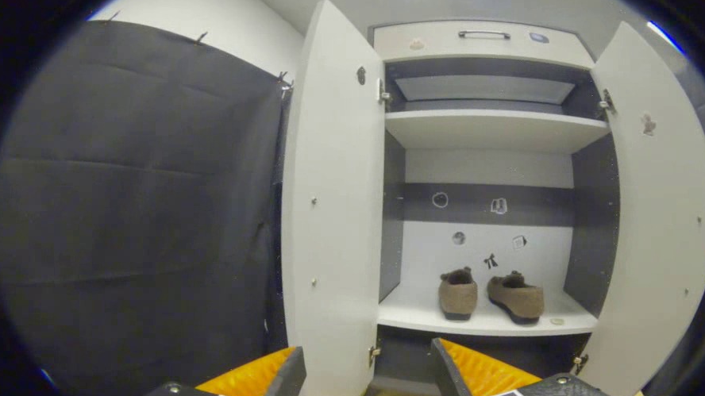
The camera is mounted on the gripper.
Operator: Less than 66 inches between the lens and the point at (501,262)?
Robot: Yes.
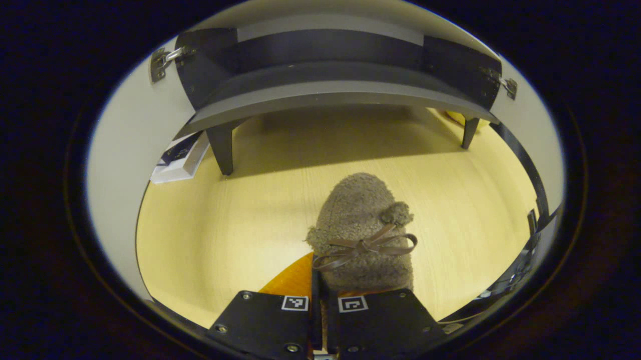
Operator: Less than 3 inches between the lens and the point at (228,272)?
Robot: No.
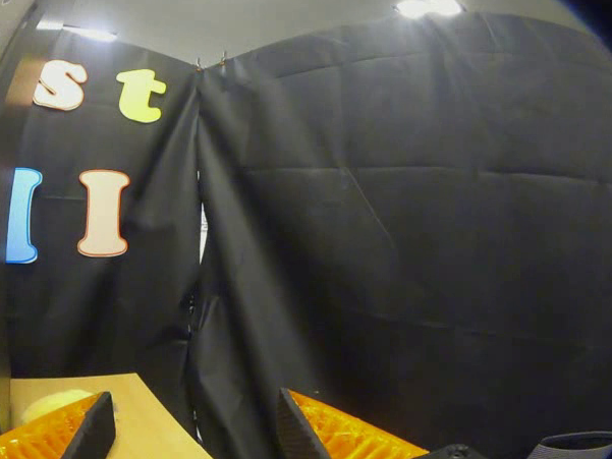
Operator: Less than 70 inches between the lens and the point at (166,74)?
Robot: Yes.
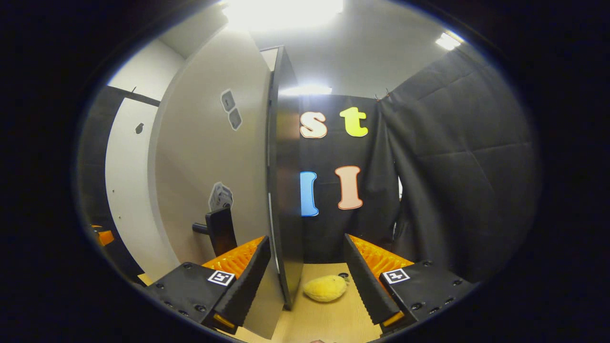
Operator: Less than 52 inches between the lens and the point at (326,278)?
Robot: Yes.
